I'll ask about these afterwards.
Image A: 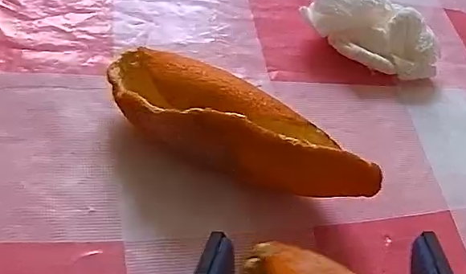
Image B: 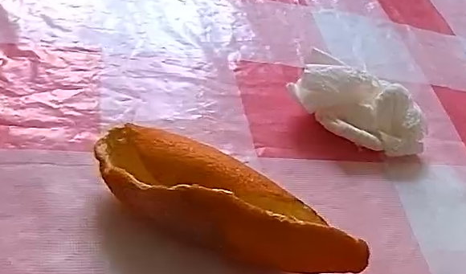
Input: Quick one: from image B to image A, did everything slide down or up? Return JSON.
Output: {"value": "up"}
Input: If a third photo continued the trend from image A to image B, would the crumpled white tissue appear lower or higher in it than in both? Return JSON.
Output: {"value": "lower"}
